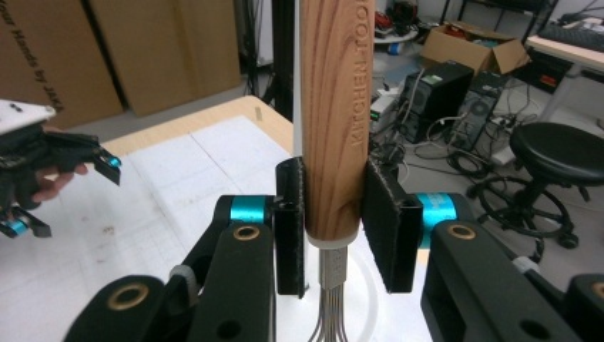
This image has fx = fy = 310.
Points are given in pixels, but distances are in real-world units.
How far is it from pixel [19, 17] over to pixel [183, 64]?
roughly 73.5 centimetres
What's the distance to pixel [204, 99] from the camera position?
roughly 209.4 centimetres
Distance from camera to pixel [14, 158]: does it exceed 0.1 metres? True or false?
true
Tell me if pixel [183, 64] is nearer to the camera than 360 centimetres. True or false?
true
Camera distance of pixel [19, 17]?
roughly 138.8 centimetres
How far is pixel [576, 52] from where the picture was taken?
roughly 117.8 centimetres
